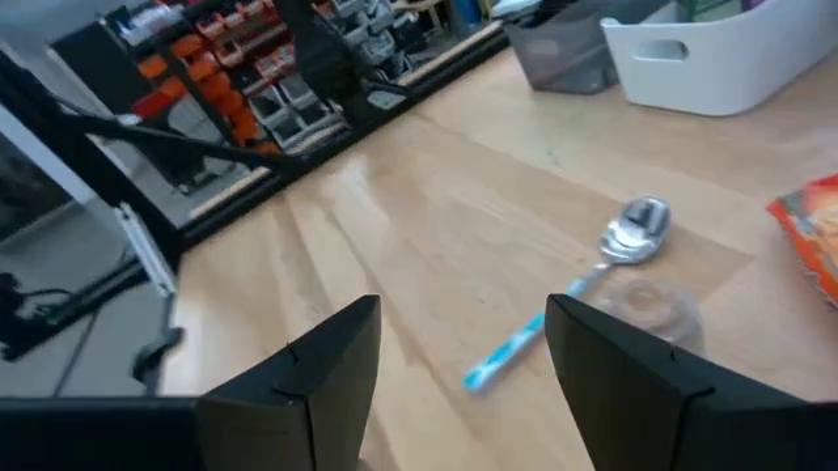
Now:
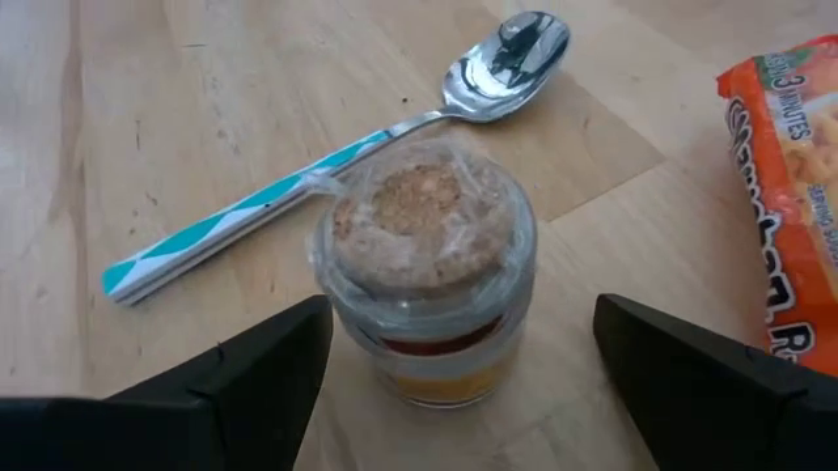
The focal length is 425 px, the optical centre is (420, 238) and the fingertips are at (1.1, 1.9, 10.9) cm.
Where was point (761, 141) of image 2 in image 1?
[795, 238]
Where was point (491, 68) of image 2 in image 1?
[630, 233]
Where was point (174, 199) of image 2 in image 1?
[475, 339]
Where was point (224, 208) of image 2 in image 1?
[510, 336]
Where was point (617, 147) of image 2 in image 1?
[721, 257]
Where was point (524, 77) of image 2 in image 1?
[650, 234]
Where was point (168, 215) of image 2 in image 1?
[476, 348]
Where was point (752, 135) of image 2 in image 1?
[790, 236]
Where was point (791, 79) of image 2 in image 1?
[798, 206]
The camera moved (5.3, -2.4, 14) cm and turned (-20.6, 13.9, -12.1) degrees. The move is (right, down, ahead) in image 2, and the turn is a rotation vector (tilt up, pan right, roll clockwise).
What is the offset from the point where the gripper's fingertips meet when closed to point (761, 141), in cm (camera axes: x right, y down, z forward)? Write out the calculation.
Match in image 1: (795, 238)
Lens distortion: small
Corrected for the turn = (795, 238) rotated by (20.6, -13.9, 12.1) degrees = (658, 153)
Parallax in x = 658 - 761 = -103 px
Pixels from centre = 658 - 420 = 238 px
Depth = (focal length * move right - pixels from centre * move ahead) / parallax = (425 * 5.3 - 238 * 14) / (-103) = (2252.5 - 3332) / (-103) = -1079.5 / (-103) = 10.5 cm
Right of the camera = (x - centre x) * depth / focal length = (761 - 420) * 10.5 / 425 = 8.4 cm
Down from the camera = (y - centre y) * depth / focal length = (141 - 238) * 10.5 / 425 = -2.4 cm
From the fingertips = (right, down, depth) - fingertips = (8.4, -2.4, 10.5) - (1.1, 1.9, 10.9) = (7.3, -4.3, -0.4) cm
Would closing now pinch that exact spot? no
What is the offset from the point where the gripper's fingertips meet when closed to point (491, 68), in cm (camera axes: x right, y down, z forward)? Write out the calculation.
Match in image 1: (630, 233)
Lens distortion: small
Corrected for the turn = (630, 233) rotated by (20.6, -13.9, 12.1) degrees = (533, 114)
Parallax in y = 114 - 68 = 46 px
Pixels from centre = 114 - 238 = -124 px
Depth = (focal length * move down - pixels from centre * move ahead) / parallax = (425 * (-2.4) - (-124) * 14) / 46 = (-1020 - (-1736)) / 46 = 716 / 46 = 15.6 cm
Right of the camera = (x - centre x) * depth / focal length = (491 - 420) * 15.6 / 425 = 2.6 cm
Down from the camera = (y - centre y) * depth / focal length = (68 - 238) * 15.6 / 425 = -6.2 cm
From the fingertips = (right, down, depth) - fingertips = (2.6, -6.2, 15.6) - (1.1, 1.9, 10.9) = (1.5, -8.1, 4.7) cm
Would closing now pinch that exact spot? no
